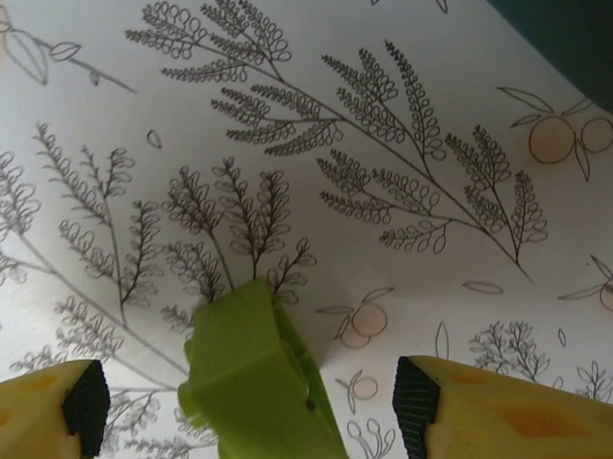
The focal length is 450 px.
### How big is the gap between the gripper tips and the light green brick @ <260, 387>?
13 millimetres

